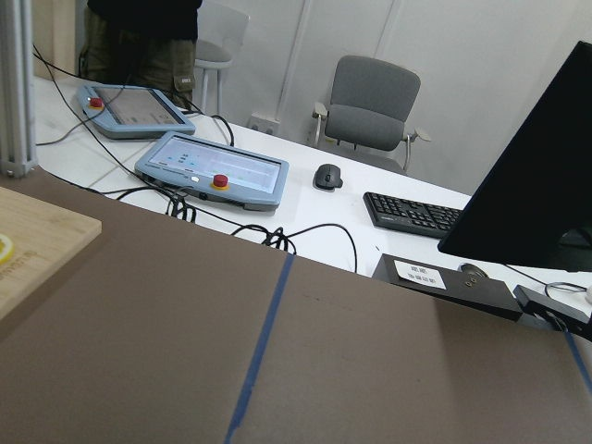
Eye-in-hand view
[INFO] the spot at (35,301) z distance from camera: 39.7 cm
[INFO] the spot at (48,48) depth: 97.5 cm
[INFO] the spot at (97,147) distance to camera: 78.6 cm
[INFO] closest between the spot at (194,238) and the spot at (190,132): the spot at (194,238)
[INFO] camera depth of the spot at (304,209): 81.4 cm
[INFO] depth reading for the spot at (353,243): 76.6 cm
